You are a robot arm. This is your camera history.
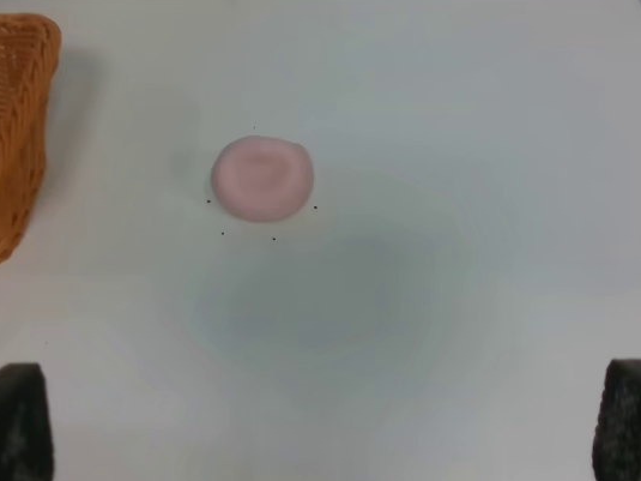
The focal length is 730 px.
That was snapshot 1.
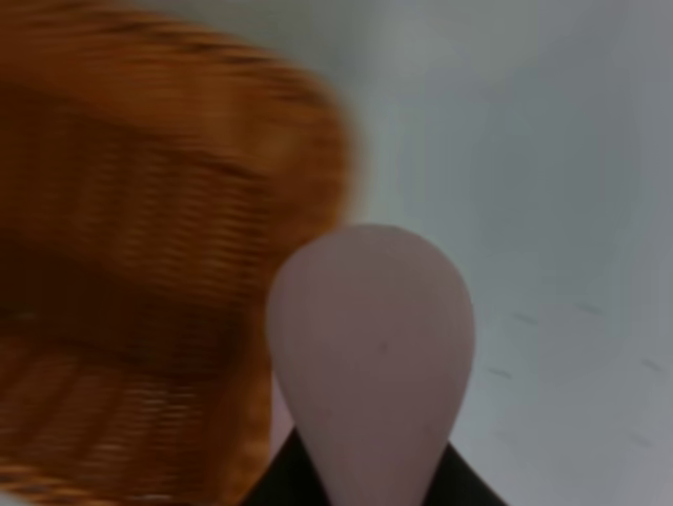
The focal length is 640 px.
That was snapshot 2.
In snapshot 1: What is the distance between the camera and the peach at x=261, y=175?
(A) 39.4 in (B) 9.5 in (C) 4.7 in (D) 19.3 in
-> D
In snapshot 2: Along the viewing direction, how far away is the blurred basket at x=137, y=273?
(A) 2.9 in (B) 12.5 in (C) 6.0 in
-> B
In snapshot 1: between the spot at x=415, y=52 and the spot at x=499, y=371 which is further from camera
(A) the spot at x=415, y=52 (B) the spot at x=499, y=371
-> A
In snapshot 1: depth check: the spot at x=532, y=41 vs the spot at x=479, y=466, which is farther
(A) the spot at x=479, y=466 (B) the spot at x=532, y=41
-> B
